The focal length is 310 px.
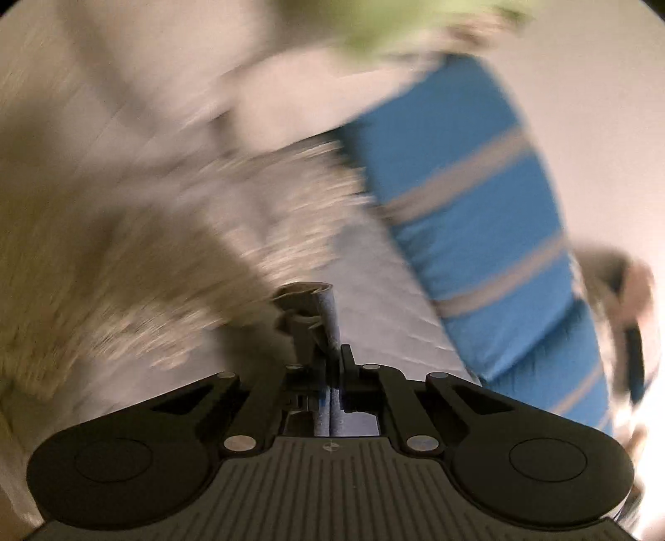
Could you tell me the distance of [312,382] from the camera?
4.21 inches

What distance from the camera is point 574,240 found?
72.2 cm

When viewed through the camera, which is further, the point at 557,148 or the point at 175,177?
the point at 557,148

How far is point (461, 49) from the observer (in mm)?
404

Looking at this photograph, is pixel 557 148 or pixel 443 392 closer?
pixel 443 392

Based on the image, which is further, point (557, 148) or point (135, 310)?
point (557, 148)

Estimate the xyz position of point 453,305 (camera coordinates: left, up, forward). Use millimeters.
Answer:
(-229, -45, 539)

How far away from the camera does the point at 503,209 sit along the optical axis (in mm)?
455

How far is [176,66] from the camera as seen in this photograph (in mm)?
151

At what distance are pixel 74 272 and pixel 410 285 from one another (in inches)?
19.08

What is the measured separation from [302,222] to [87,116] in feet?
0.770

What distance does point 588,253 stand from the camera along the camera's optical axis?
0.710 metres

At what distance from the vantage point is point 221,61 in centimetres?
16.5

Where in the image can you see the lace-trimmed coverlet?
(175,266)

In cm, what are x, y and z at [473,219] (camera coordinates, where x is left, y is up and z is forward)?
(-23.7, 10.0, 46.6)

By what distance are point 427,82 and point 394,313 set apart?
363 millimetres

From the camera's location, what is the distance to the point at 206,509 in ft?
0.126

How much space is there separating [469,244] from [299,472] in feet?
1.654
